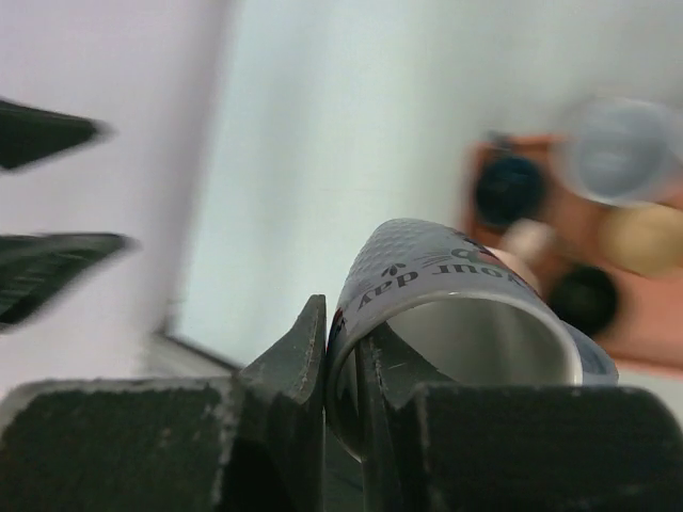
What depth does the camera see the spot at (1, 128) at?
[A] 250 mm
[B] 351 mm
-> [A] 250 mm
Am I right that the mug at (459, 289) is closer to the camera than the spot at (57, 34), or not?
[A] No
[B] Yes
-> [B] Yes
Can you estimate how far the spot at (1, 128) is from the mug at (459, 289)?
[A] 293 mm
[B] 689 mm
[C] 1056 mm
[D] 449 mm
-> [A] 293 mm
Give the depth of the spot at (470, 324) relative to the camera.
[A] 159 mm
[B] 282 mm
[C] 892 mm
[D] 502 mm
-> [A] 159 mm
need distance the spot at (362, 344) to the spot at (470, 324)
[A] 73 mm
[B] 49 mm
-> [A] 73 mm
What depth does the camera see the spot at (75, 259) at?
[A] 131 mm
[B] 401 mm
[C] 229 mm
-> [C] 229 mm
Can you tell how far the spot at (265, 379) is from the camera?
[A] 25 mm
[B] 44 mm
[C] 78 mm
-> [C] 78 mm
